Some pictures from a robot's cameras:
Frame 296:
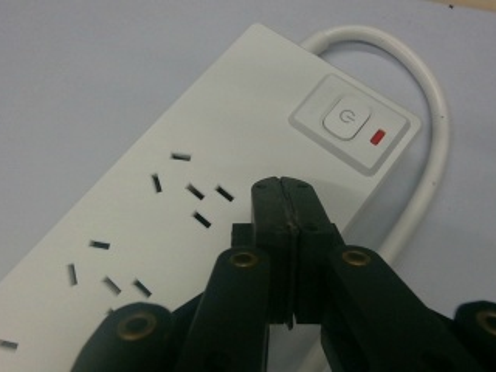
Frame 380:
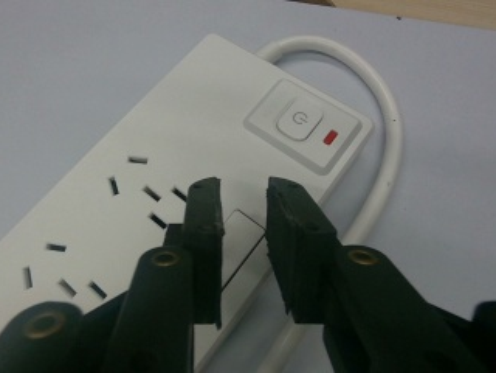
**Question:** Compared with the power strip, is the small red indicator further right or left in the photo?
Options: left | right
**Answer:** right

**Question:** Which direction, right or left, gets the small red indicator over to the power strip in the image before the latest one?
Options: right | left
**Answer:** left

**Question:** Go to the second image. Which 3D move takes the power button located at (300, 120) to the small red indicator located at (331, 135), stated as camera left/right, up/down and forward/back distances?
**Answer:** right by 1.1 centimeters, down by 0.6 centimeters, back by 0.3 centimeters

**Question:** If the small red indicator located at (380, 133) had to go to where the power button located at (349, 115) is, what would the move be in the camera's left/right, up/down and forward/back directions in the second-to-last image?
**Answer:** left by 1.1 centimeters, up by 0.7 centimeters, forward by 0.3 centimeters

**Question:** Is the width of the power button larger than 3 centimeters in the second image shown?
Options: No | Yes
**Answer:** No

